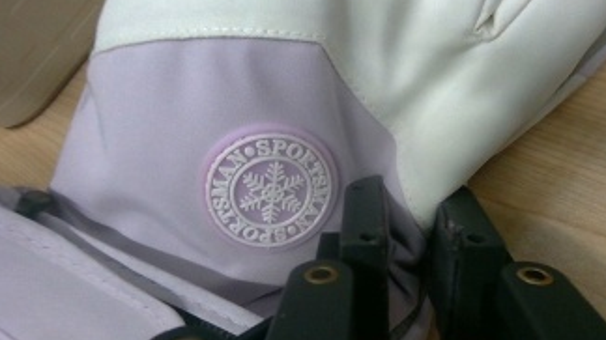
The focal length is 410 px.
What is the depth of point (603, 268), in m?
0.11
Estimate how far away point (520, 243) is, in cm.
11.7
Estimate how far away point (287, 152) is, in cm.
8.8
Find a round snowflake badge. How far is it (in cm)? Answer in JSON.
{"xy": [270, 182], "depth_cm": 9.0}
